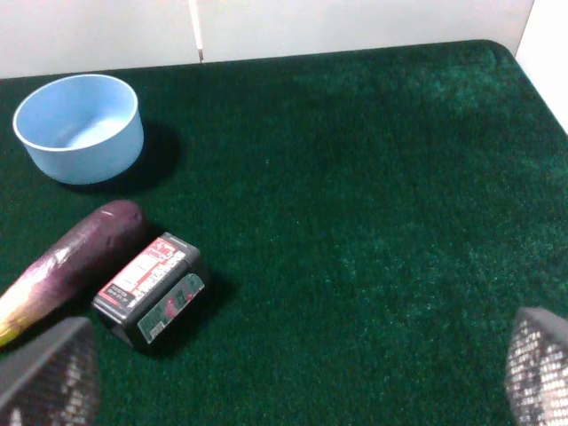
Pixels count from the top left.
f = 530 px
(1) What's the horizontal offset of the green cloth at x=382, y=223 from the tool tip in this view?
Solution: Right 86 millimeters.
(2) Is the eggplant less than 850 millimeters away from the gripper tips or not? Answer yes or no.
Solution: Yes.
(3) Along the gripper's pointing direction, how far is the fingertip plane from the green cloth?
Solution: 341 millimeters.
